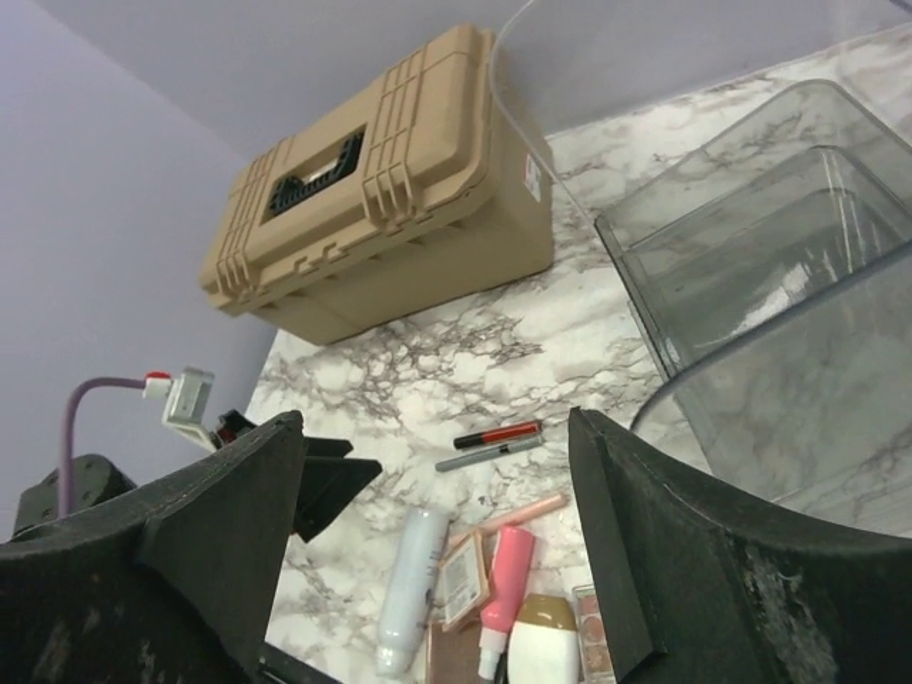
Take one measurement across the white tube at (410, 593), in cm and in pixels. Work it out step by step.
Physical span ~ 4.5 cm
Opposite edges: (390, 588), (433, 599)
Apparent span = sqrt((433 - 390)**2 + (599 - 588)**2) = 44 px
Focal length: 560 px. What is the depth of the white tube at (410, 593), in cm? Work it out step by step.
Depth = focal length * physical span / apparent span = 560 * 4.5 / 44 = 57.3 cm
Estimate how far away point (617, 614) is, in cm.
10.6
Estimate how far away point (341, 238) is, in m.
0.60
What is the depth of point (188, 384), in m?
0.42
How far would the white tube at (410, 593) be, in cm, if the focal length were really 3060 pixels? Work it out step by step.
Depth = focal length * physical span / apparent span = 3060 * 4.5 / 44 = 313.0 cm
